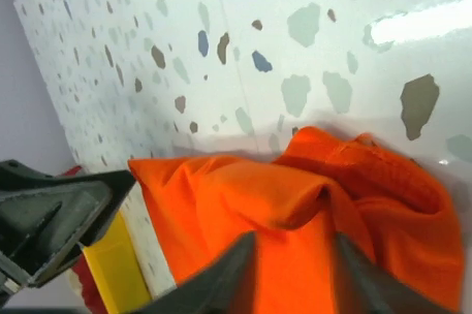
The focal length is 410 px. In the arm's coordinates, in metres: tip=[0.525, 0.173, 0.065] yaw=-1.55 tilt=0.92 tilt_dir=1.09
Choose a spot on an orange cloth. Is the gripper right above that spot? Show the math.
Orange cloth: at (329, 184)
Spot straight below the gripper: (332, 220)
Offset right in the picture ≈ -0.004 m
Offset up in the picture ≈ 0.015 m
Picture right, in the arm's axes = (cos(yaw), sin(yaw)) = (cos(-1.55), sin(-1.55)) = (0.021, -1.000)
Picture up, in the arm's axes = (-sin(yaw), cos(yaw)) = (1.000, 0.021)
Move = offset right · picture right + offset up · picture up = -0.004 · (0.021, -1.000) + 0.015 · (1.000, 0.021) = (0.015, 0.004) m
Target = tip + move = (0.525, 0.173) + (0.015, 0.004) = (0.540, 0.177) m
Distance to move = √(0.015² + 0.004²) = 0.016 m
Lined up (within 0.02 m)? 0.016 < 0.02, so yes
